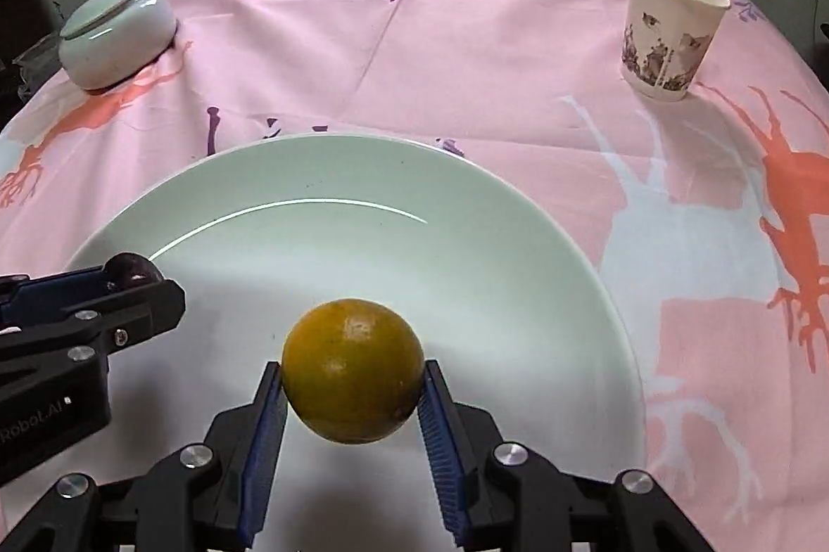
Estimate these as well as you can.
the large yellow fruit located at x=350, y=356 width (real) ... 0.035 m
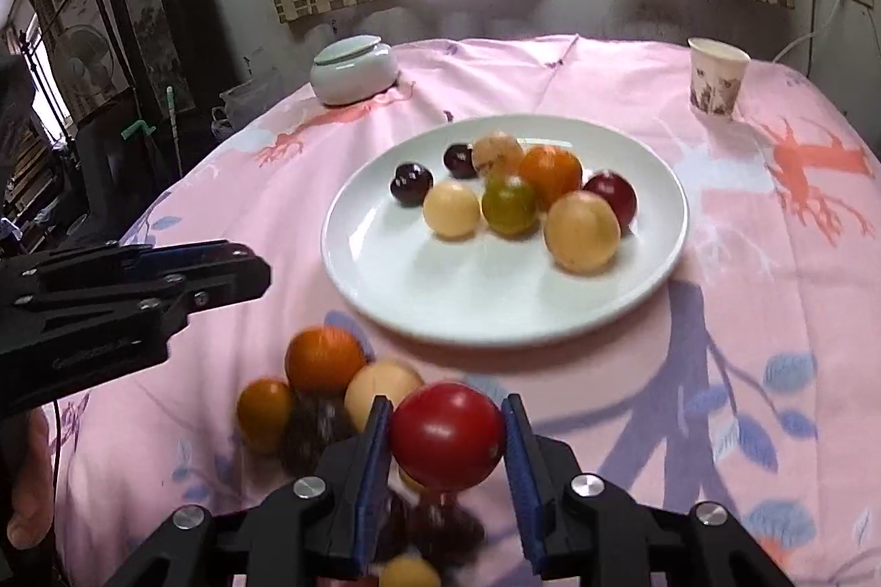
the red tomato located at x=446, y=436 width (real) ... 0.030 m
